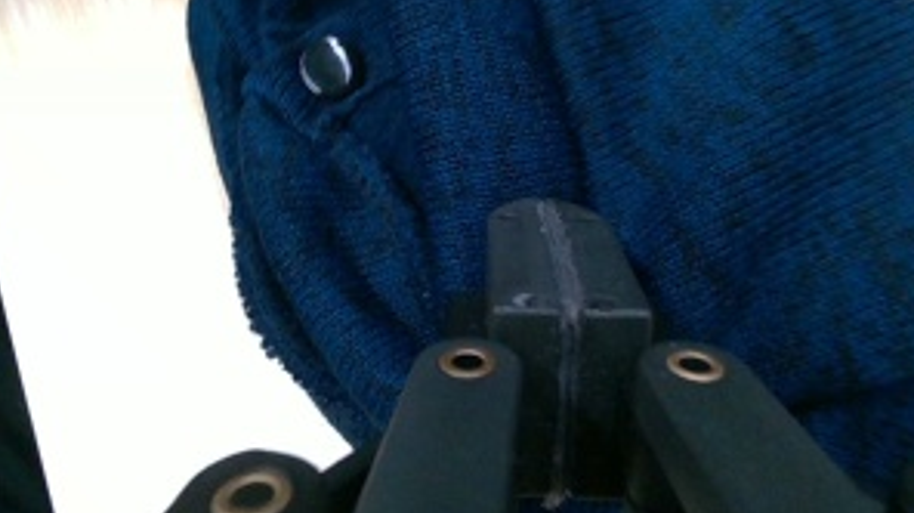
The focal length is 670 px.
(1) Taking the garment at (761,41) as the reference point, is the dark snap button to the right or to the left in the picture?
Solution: Left.
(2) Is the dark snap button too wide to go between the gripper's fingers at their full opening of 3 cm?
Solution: No.
